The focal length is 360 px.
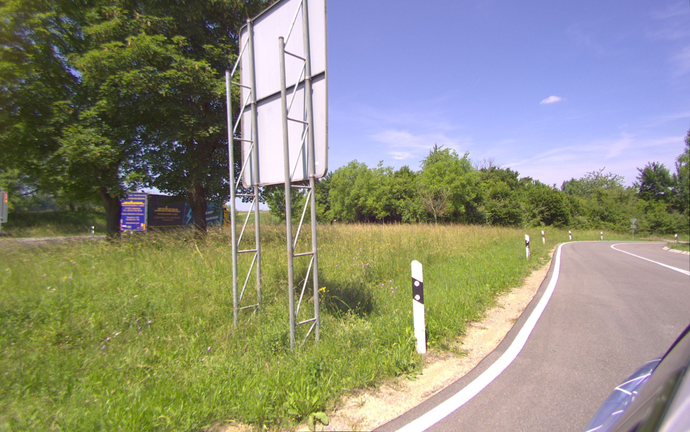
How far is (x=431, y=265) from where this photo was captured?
429 inches

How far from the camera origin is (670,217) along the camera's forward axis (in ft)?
177

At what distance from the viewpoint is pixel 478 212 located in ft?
137

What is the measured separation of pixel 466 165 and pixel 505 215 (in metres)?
7.62

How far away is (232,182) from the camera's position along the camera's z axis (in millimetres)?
5147

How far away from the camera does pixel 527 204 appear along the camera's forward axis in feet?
157

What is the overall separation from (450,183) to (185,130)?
30.6 meters

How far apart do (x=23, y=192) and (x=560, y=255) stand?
5411cm

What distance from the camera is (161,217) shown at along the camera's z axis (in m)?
31.3

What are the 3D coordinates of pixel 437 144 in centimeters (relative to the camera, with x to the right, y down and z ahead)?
(1234, -816, 4527)

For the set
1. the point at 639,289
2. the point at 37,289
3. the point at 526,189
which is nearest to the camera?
the point at 37,289

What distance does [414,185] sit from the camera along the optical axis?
44846 mm

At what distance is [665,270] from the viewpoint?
11.0 meters

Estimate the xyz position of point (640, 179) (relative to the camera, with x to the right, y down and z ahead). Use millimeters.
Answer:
(52229, -5476, 62111)

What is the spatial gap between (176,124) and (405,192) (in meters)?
36.2

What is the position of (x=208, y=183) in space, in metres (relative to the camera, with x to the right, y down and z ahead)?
(-4.34, -0.91, 11.79)

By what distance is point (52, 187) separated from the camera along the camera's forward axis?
14.1 meters

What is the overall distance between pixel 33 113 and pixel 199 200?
273 inches

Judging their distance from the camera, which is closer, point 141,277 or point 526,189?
point 141,277

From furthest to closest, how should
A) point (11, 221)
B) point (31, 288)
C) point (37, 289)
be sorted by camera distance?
point (11, 221) > point (37, 289) > point (31, 288)

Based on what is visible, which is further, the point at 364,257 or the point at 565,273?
the point at 565,273

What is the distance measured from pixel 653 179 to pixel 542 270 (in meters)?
67.5

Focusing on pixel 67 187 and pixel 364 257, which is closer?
pixel 364 257
